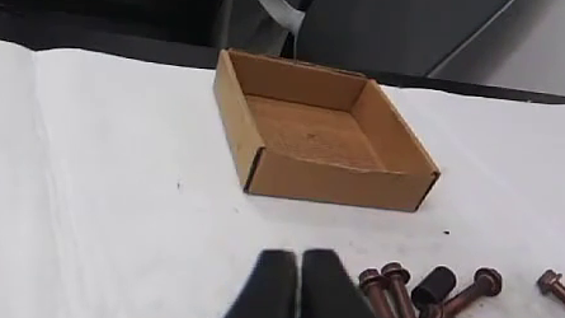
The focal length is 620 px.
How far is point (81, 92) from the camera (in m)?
0.47
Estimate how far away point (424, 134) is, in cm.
62.1
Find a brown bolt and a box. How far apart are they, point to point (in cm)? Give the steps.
Brown bolt: pixel (549, 281), depth ~ 45.0 cm
Box: pixel (315, 134), depth ~ 54.1 cm
Gap in the image plane ~ 19.3 cm
Depth gap = 54.1 - 45.0 = 9.1 cm
Distance = sqrt(gap in the image plane**2 + depth gap**2) = sqrt(19.3**2 + 9.1**2) = 21.3 cm
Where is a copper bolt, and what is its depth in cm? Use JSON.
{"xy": [371, 280], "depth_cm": 38.0}
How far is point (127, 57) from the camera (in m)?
0.54
